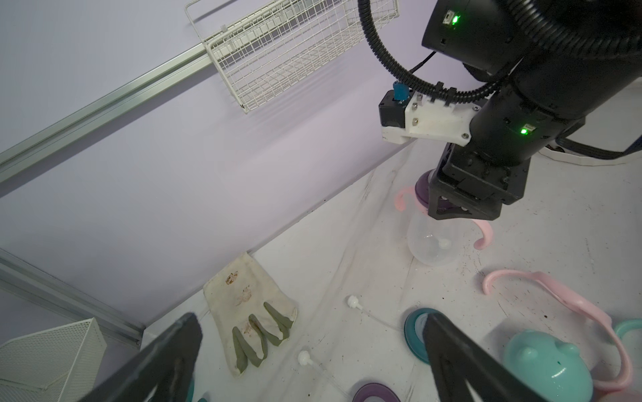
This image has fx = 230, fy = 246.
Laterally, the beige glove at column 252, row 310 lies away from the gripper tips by 0.125 m left.
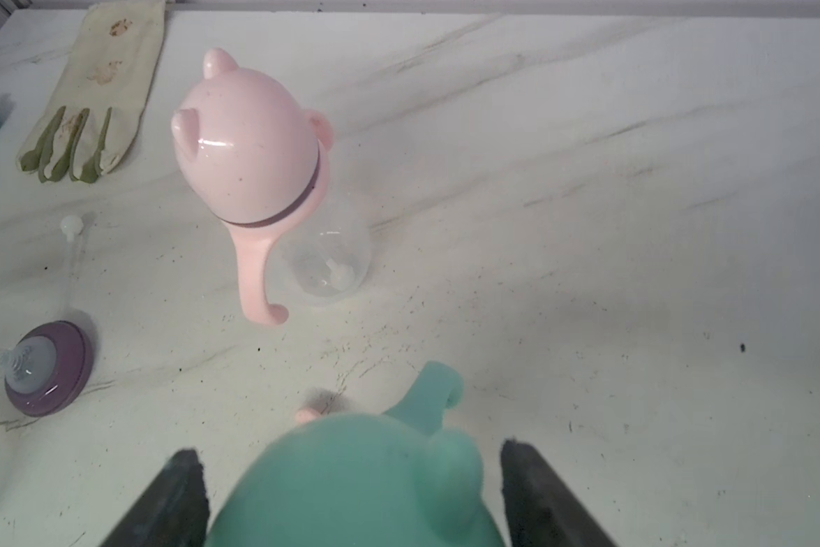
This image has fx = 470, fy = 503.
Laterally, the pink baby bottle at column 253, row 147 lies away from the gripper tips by 0.045 m left.
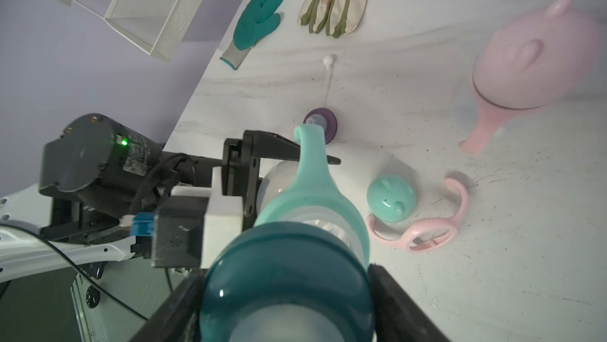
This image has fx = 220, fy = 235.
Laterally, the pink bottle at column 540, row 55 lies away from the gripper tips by 0.181 m right.
